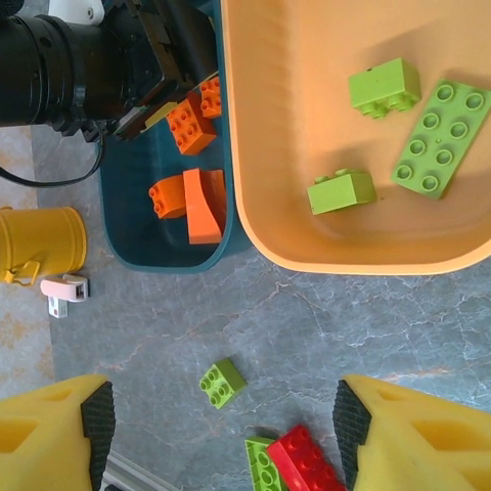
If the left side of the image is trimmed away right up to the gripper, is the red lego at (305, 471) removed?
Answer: no
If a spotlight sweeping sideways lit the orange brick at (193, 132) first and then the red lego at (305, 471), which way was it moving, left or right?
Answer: right
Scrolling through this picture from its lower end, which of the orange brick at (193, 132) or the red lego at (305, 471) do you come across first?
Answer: the red lego
